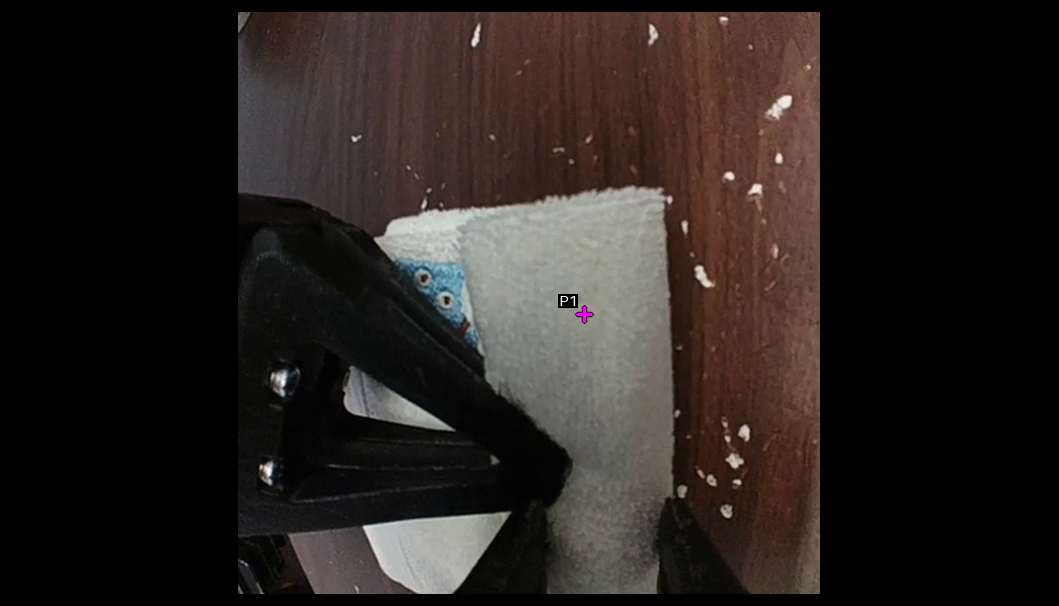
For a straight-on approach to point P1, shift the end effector 0.00 m to the left and 0.05 m up.
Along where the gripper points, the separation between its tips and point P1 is 0.01 m.
